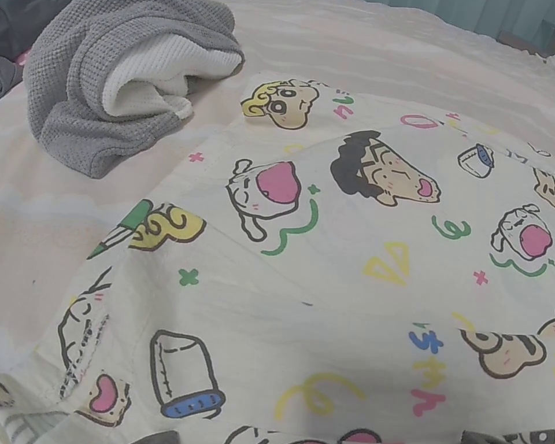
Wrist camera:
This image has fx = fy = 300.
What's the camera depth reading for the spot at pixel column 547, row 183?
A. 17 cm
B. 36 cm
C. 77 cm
A. 17 cm
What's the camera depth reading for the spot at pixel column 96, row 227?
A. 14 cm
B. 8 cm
A. 14 cm
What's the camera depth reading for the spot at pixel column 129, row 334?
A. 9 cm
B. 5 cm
A. 9 cm
